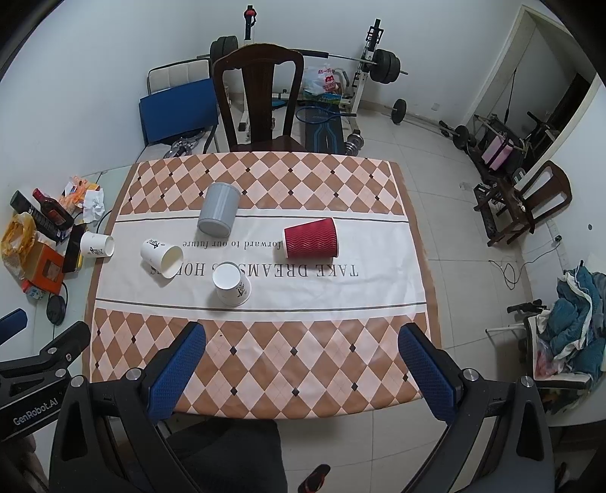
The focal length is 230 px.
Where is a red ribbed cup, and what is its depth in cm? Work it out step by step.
Position in the image: (311, 238)
Opposite edges: (283, 243), (337, 237)
Apparent span = √((337 - 283)² + (243 - 237)²) = 54 px
Physical span ≈ 10.8 cm
Depth = focal length × physical span / apparent span = 230 × 10.8 / 54 = 46.0 cm
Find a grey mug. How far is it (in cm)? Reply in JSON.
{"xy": [219, 211], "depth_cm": 46.1}
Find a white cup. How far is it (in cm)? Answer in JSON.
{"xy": [162, 258], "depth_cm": 41.2}
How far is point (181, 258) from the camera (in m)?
0.480
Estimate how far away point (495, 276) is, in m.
1.413
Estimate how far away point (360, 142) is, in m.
1.692
